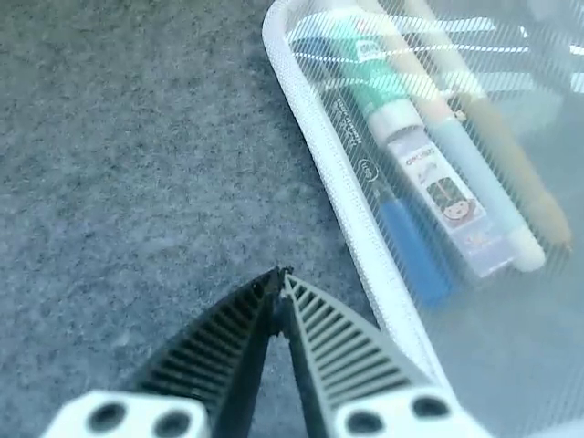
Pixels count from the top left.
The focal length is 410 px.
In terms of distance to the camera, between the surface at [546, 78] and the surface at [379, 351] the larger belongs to the surface at [546, 78].
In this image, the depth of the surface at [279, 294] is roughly 12.2 centimetres.
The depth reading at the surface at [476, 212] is 15.7 centimetres.
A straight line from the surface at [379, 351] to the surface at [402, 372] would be 0.8 centimetres long.
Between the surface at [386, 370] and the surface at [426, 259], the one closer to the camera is the surface at [386, 370].
